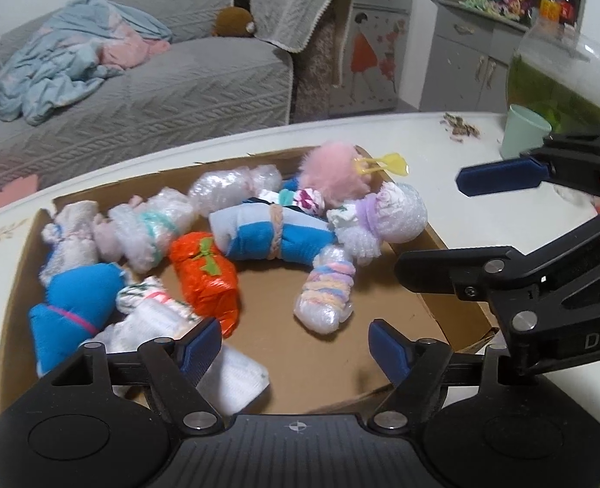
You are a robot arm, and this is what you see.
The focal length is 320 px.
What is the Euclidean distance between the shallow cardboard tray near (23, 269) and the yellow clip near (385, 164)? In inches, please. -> 12.9 inches
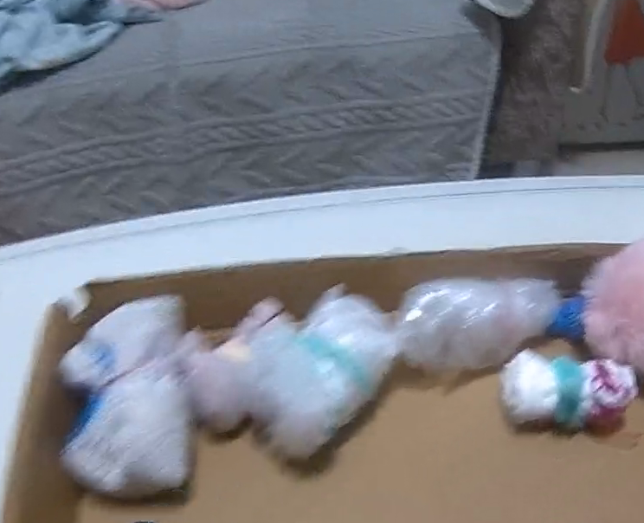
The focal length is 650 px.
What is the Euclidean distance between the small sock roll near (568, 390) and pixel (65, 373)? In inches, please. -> 8.8 inches
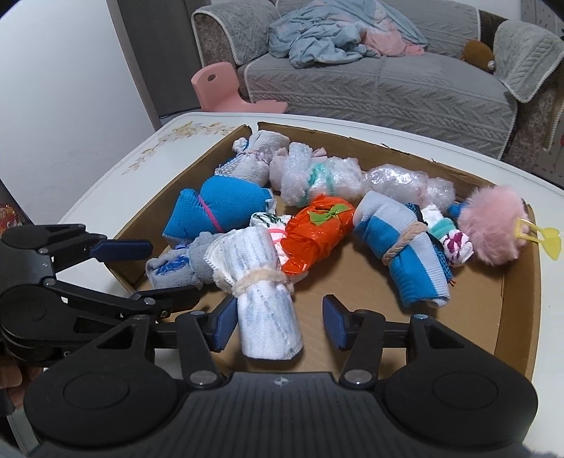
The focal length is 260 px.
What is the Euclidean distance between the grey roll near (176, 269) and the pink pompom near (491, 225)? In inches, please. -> 9.6 inches
